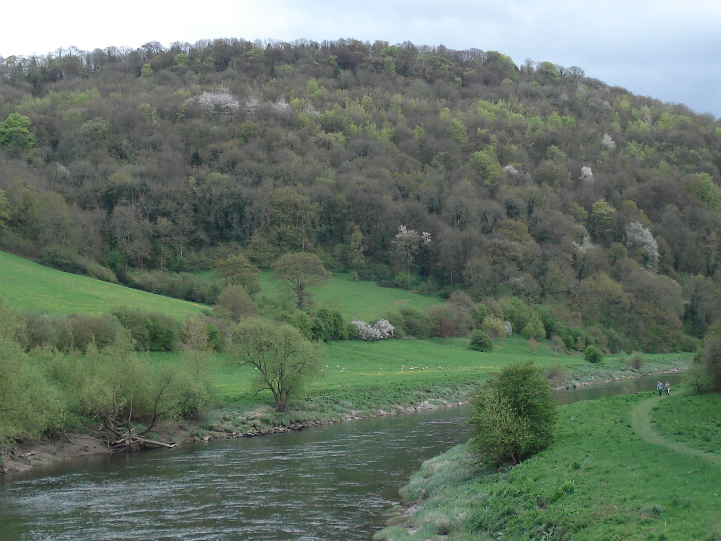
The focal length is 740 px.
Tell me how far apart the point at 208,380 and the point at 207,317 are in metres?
24.6

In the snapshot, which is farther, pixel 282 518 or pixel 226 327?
pixel 226 327

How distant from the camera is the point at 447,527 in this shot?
22.6 metres

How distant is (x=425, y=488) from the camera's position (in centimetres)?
2958

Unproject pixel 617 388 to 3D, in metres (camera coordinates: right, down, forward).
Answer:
(27.10, 12.53, 76.82)

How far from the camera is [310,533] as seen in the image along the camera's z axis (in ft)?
80.6

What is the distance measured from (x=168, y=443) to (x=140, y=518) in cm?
2112

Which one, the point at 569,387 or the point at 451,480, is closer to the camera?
the point at 451,480

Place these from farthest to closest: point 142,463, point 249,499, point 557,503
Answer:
point 142,463 → point 249,499 → point 557,503

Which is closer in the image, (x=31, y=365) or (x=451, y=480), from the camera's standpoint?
(x=451, y=480)

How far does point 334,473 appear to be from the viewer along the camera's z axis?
35469mm

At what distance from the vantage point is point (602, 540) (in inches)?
641

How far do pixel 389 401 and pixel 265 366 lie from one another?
12986 mm

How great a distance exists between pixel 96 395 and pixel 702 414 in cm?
3542

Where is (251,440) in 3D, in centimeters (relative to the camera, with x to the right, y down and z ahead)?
(-732, 1149, 4926)

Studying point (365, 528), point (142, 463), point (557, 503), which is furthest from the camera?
point (142, 463)

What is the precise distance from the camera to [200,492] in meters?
31.9

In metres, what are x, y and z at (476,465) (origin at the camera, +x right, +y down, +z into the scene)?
(4.88, 8.25, 30.56)

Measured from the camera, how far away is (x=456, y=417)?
59038 mm

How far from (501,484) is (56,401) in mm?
26019

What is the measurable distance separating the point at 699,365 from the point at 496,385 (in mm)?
31687

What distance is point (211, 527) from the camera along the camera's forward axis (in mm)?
25593

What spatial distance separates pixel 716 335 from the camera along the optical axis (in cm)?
5191
